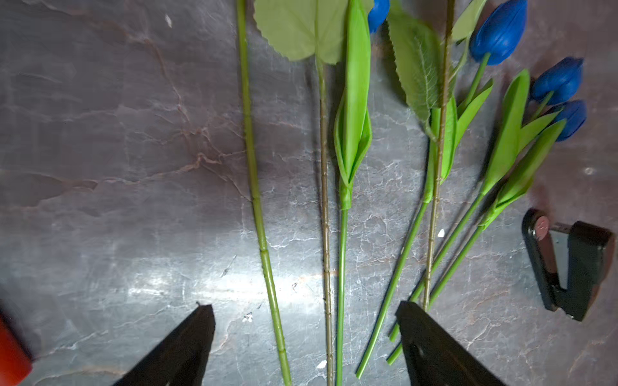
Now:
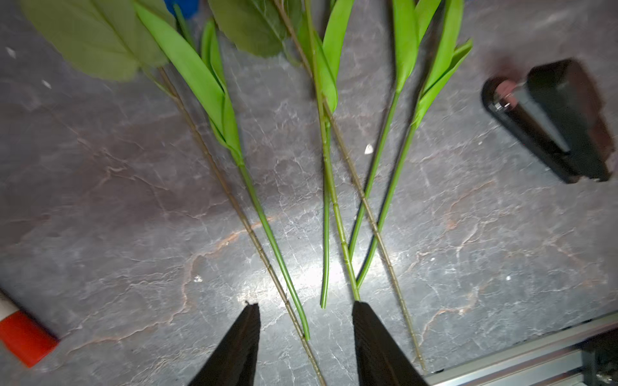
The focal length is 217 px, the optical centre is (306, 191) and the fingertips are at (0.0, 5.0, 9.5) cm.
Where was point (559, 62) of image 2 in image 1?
[603, 229]
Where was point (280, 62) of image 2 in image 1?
[407, 122]
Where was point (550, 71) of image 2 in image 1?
[596, 232]
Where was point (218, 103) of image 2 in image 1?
[358, 140]
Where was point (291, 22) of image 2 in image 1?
[448, 97]
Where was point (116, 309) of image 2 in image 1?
[135, 333]
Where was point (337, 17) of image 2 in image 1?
[471, 110]
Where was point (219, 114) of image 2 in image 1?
[354, 150]
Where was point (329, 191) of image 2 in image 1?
[403, 260]
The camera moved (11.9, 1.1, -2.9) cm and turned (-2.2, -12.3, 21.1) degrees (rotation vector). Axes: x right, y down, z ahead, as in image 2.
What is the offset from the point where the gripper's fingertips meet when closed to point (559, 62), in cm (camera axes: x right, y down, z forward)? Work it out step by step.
Same point in image 1: (603, 229)
Lens distortion: small
With the camera's turn undone = (603, 229) rotated by (2.2, 12.3, -21.1) degrees = (787, 65)
Parallax in x = 787 − 559 = 228 px
Pixels from centre = 787 − 306 = 481 px
Depth = (focal length × move right − pixels from centre × move ahead) / parallax = (217 × 11.9 − 481 × (-2.9)) / 228 = (2582.3 − (-1394.9)) / 228 = 3977.2 / 228 = 17.4 cm
Right of the camera ≈ 20.3 cm
Down from the camera ≈ -9.7 cm
Offset = (right, down, depth) − fingertips = (20.3, -9.7, 17.4) − (0.0, 5.0, 9.5) = (20.3, -14.7, 7.9) cm
Is that point where the fingertips would close? no
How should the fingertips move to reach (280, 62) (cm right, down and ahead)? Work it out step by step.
Same point in image 1: (407, 122)
Lens distortion: small
With the camera's turn undone = (407, 122) rotated by (2.2, 12.3, -21.1) degrees = (432, 58)
Parallax in x = 432 − 280 = 152 px
Pixels from centre = 432 − 306 = 126 px
Depth = (focal length × move right − pixels from centre × move ahead) / parallax = (217 × 11.9 − 126 × (-2.9)) / 152 = (2582.3 − (-365.4)) / 152 = 2947.7 / 152 = 19.4 cm
Right of the camera ≈ -2.3 cm
Down from the camera ≈ -10.8 cm
Offset = (right, down, depth) − fingertips = (-2.3, -10.8, 19.4) − (0.0, 5.0, 9.5) = (-2.3, -15.8, 9.9) cm
Is that point where the fingertips would close? no
